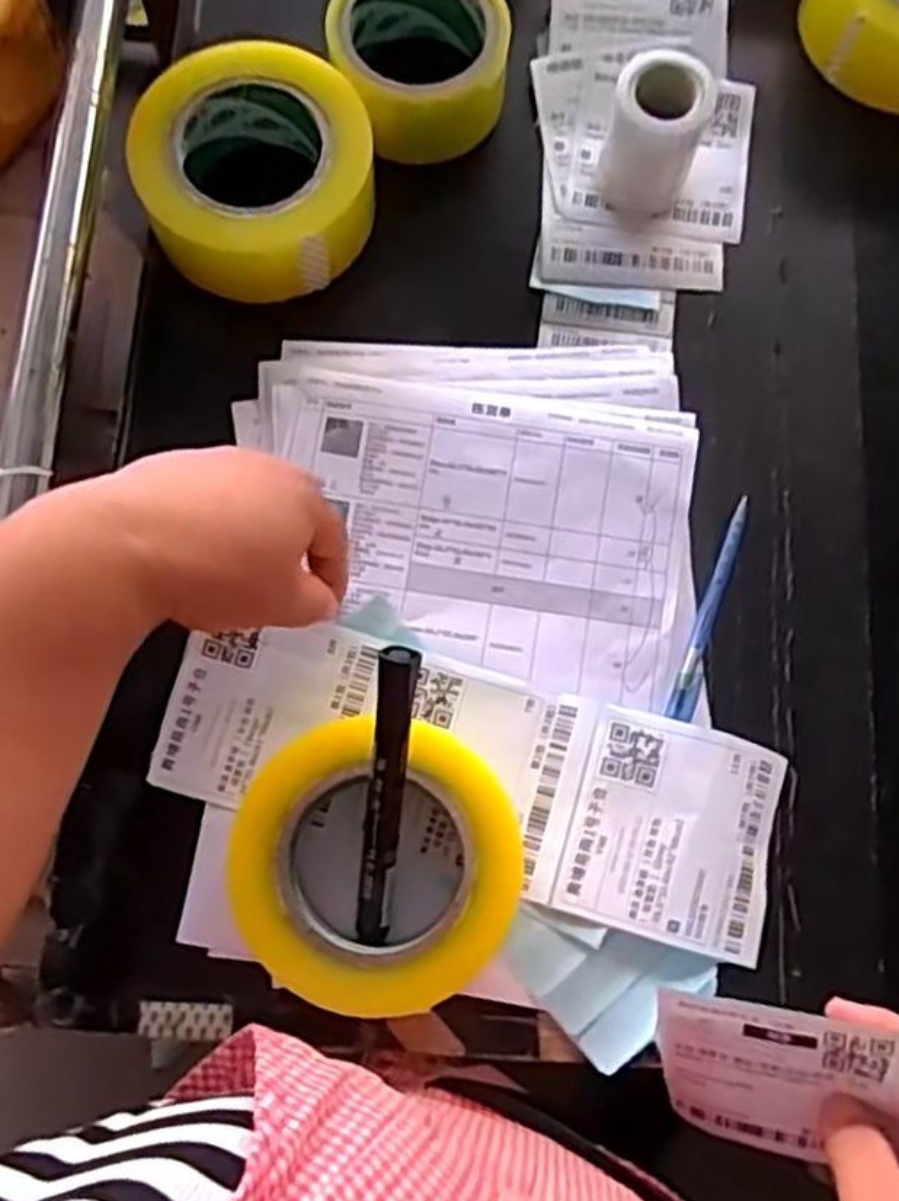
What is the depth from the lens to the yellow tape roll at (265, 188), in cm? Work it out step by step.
Edges: (250, 40), (250, 304)
Physical size across the line of sight ≈ 13.9 cm
Size in pixels = 304 - 40 = 264 px
Focal length ≈ 950 px
Depth = focal length * physical size / size in pixels = 950 * 13.9 / 264 = 50.0 cm
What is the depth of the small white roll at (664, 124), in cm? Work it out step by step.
Edges: (675, 50), (634, 218)
Physical size across the line of sight ≈ 9.2 cm
Size in pixels = sqrt((675 - 634)^2 + (218 - 50)^2) = 173 px
Depth = focal length * physical size / size in pixels = 950 * 9.2 / 173 = 50.5 cm
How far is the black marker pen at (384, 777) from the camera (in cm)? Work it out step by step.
Edges: (401, 647), (373, 948)
Physical size across the line of sight ≈ 13.0 cm
Size in pixels = sqrt((401 - 373)^2 + (948 - 647)^2) = 302 px
Depth = focal length * physical size / size in pixels = 950 * 13.0 / 302 = 40.9 cm
